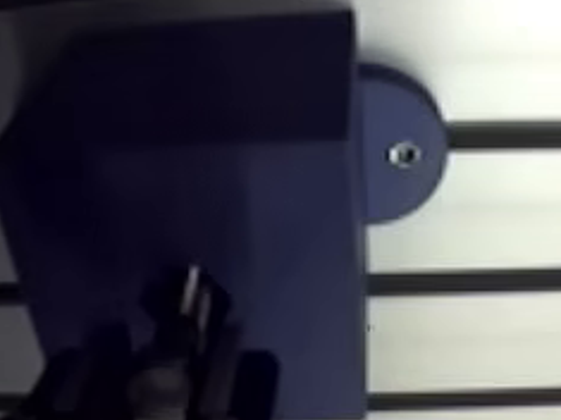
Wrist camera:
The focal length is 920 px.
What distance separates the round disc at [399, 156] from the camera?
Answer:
242 millimeters.
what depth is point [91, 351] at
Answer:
162 millimeters.
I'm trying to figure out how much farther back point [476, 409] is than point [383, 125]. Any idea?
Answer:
66 millimeters.
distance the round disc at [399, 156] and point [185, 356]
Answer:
93 millimeters.
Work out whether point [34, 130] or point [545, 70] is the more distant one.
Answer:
Point [545, 70].
